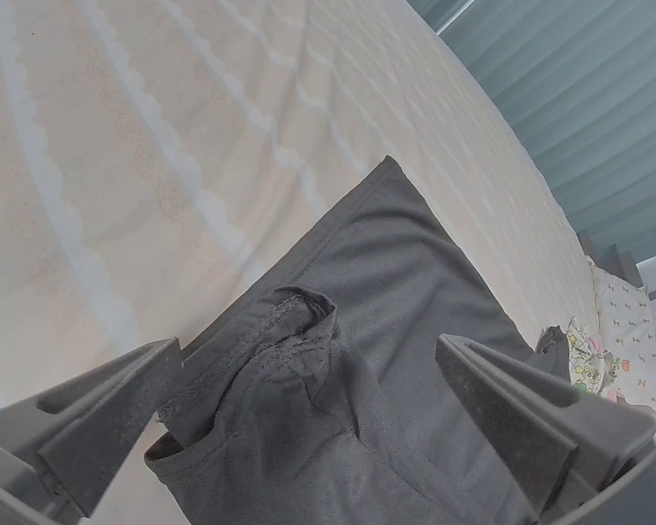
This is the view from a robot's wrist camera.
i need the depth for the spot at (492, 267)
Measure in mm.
Its depth is about 363 mm.
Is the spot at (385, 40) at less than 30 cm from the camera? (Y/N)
N
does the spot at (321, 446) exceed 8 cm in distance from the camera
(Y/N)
Y
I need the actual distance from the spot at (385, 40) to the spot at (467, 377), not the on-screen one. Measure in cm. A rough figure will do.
Around 60 cm, point to point.
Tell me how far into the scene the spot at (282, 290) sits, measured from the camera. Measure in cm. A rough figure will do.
Its depth is about 17 cm.
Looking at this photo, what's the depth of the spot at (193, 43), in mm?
Its depth is about 177 mm.
